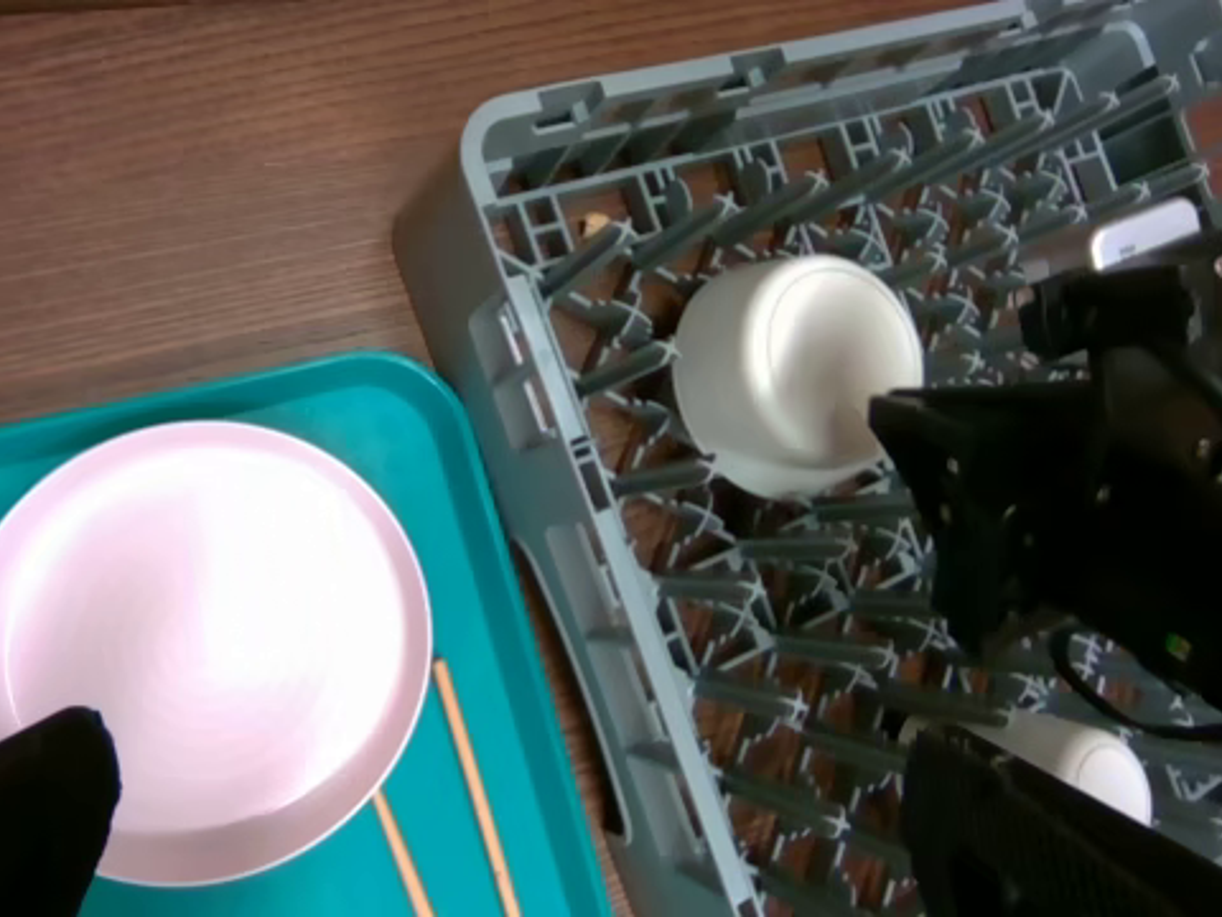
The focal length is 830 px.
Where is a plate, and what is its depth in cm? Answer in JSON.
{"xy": [194, 599], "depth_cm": 35.2}
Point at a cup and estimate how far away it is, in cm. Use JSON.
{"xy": [795, 342], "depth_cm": 35.3}
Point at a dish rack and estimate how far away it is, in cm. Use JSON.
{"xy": [574, 199], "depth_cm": 42.9}
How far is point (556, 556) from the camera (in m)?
0.356
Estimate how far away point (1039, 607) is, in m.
0.270
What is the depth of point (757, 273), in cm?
36.4
